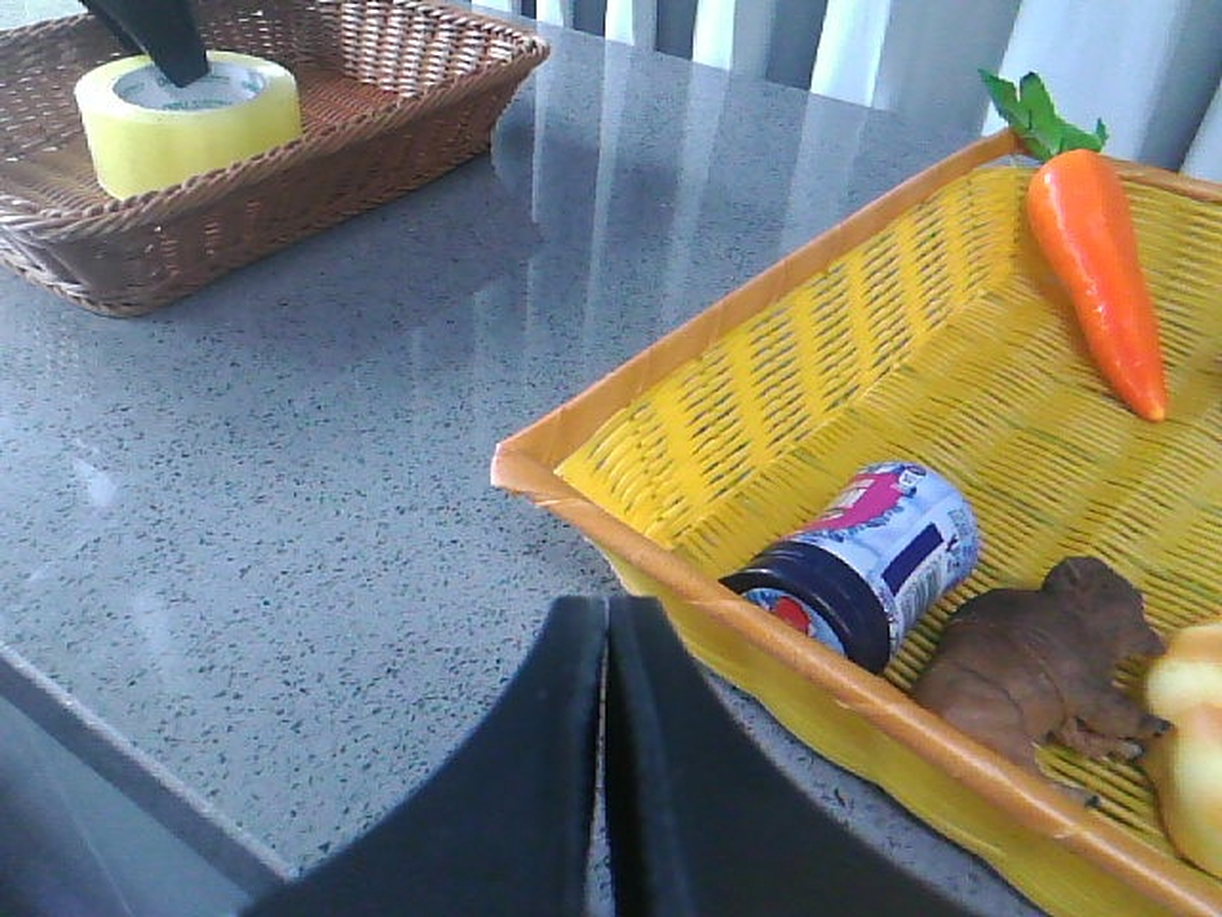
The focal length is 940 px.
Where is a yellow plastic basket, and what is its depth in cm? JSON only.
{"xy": [913, 335], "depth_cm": 44.5}
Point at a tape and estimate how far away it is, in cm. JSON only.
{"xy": [155, 134], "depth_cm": 48.2}
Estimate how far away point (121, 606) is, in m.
0.320
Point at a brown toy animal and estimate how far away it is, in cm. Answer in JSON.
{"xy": [1016, 677], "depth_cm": 27.0}
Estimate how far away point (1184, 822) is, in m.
0.253
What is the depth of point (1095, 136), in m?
0.479
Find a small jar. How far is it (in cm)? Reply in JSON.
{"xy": [854, 577], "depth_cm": 26.5}
